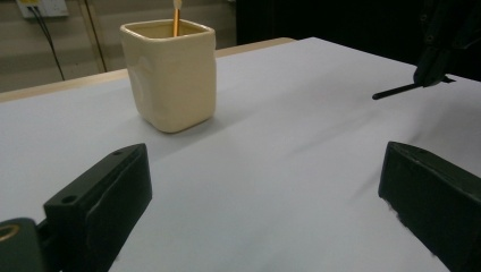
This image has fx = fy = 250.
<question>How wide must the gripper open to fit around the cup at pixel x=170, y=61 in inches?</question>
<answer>approx. 3.8 inches</answer>
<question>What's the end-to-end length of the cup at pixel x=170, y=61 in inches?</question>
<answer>approx. 5.4 inches</answer>
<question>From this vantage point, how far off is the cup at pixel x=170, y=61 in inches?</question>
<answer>approx. 9.4 inches</answer>
